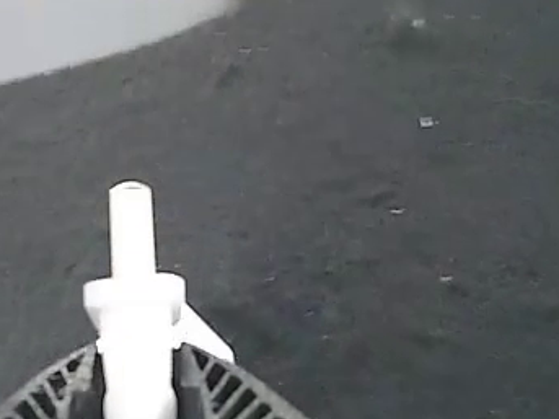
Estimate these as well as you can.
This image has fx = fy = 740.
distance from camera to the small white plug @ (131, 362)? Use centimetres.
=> 11.5 cm
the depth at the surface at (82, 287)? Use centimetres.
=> 22.7 cm
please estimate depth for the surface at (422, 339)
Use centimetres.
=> 22.3 cm
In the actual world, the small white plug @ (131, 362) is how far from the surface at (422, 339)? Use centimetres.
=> 12.7 cm
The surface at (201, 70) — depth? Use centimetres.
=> 27.7 cm
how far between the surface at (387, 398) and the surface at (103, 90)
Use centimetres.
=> 14.8 cm
